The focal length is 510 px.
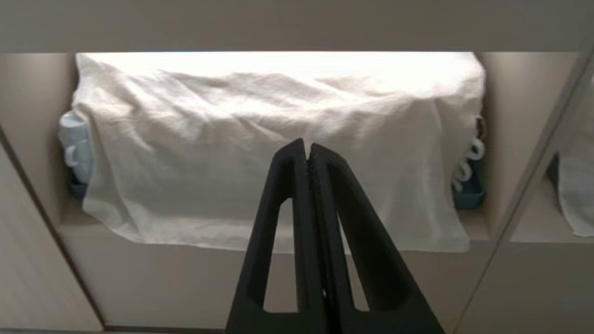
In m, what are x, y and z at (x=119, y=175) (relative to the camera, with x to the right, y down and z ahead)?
(-0.330, 0.015, 0.923)

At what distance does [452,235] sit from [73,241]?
0.712 metres

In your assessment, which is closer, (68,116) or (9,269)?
(68,116)

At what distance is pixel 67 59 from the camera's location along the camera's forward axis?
0.939 metres

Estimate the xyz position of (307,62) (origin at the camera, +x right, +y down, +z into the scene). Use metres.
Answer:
(0.016, -0.187, 0.921)

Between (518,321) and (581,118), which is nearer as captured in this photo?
(581,118)

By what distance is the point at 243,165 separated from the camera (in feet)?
3.001

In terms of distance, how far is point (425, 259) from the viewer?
38.33 inches

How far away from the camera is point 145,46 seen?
62.9cm

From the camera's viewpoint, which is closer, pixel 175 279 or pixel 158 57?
pixel 158 57

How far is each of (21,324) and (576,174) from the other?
1.235 metres

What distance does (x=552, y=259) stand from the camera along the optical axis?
3.183 ft

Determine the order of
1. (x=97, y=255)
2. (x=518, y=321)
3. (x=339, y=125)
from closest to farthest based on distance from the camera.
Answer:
(x=339, y=125) → (x=97, y=255) → (x=518, y=321)

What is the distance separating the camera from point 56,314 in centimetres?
111.6

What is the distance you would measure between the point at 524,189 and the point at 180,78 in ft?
2.026

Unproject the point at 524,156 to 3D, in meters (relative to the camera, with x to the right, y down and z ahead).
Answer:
(0.351, -0.016, 0.811)

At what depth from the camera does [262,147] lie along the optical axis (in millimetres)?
897

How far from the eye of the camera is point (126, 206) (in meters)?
0.937

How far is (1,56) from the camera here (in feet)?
2.401

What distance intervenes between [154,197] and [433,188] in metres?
0.508

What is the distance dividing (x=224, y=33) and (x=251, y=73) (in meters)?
0.300

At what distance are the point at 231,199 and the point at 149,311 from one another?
39.6cm

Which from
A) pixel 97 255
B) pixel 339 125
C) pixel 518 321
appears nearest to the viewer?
pixel 339 125
